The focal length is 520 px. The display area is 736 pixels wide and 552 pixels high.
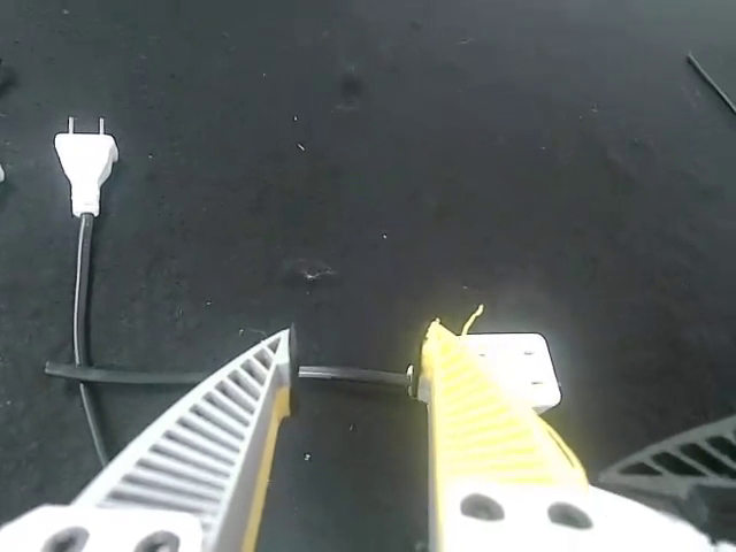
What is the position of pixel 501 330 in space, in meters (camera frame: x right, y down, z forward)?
(0.065, 0.027, 0.232)

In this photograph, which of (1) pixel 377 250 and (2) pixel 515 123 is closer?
(1) pixel 377 250

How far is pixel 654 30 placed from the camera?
0.414 m

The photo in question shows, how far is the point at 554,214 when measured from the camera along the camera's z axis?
0.916 feet

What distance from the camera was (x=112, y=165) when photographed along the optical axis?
24.1cm

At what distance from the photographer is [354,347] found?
0.215 metres

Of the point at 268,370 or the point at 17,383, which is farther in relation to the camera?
the point at 17,383

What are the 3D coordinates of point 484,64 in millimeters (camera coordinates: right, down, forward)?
(85, -135, 347)

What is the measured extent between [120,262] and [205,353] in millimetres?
55

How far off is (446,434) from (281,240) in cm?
15.4

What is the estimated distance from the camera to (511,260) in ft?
0.839

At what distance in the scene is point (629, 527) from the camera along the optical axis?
0.072 m

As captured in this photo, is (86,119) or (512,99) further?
(512,99)

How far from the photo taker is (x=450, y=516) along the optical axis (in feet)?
0.244

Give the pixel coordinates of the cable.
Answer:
(351, 373)

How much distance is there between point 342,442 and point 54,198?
0.531 ft

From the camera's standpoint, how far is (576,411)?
216mm

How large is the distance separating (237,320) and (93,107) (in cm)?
14.2
